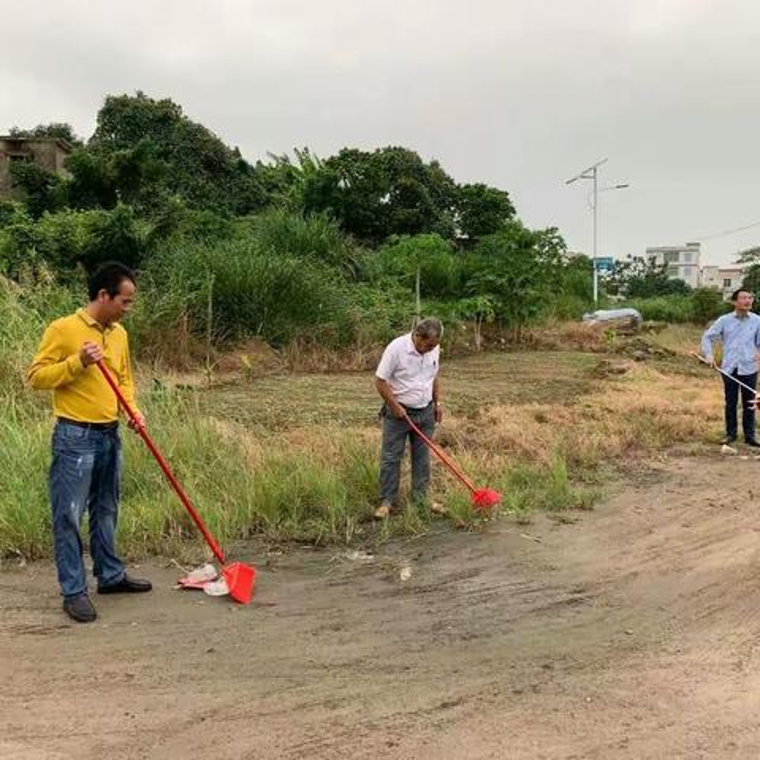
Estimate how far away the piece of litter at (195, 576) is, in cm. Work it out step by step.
Opposite edges: (178, 587), (217, 569)
Real size ≈ 23.9 cm
Size in pixels = √((217 − 178)² + (587 − 569)²) = 43 px
Focal length ≈ 880 px
Distance = focal length × real size / size in pixels = 880 × 23.9 / 43 = 489.1 cm
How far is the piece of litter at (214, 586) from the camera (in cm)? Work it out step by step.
Opposite edges: (202, 588), (228, 588)
Real size ≈ 14.2 cm
Size in pixels = 228 − 202 = 26 px
Distance = focal length × real size / size in pixels = 880 × 14.2 / 26 = 480.6 cm
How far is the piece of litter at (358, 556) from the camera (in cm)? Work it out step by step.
Opposite edges: (342, 554), (374, 557)
Real size ≈ 20.1 cm
Size in pixels = √((374 − 342)² + (557 − 554)²) = 32 px
Distance = focal length × real size / size in pixels = 880 × 20.1 / 32 = 552.8 cm
